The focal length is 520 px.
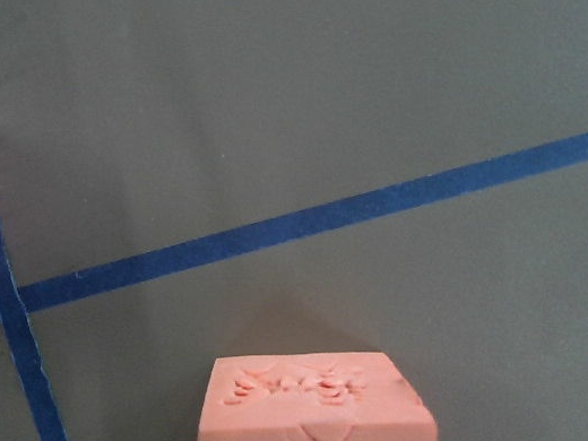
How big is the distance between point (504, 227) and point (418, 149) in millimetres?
43

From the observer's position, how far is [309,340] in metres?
0.19

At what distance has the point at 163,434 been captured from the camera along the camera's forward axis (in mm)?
188

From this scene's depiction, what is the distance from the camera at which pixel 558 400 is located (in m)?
0.20

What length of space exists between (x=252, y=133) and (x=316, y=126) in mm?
23

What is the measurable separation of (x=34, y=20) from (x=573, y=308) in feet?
0.71

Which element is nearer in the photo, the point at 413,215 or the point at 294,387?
the point at 294,387

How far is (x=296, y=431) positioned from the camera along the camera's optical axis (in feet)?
0.43

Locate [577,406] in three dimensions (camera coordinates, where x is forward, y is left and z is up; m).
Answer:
(0.199, -0.107, -0.070)

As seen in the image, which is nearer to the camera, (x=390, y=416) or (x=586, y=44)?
(x=390, y=416)

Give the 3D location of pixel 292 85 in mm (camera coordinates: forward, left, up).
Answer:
(185, 1, 47)

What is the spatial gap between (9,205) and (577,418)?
0.22m

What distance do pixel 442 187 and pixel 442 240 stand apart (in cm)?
1.9

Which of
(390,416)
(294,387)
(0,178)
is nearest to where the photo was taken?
(390,416)

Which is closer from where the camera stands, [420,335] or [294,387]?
[294,387]

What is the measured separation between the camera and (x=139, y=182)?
183 mm

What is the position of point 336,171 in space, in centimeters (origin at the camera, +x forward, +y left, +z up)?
(18.8, -1.5, 1.7)

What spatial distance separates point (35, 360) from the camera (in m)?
0.18

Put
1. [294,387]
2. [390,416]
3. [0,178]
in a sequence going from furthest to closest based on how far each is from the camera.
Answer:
[0,178] → [294,387] → [390,416]

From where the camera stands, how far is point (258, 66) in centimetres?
18.3

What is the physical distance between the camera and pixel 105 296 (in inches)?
7.24

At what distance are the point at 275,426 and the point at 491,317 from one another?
0.10 meters

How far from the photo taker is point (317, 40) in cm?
18.4
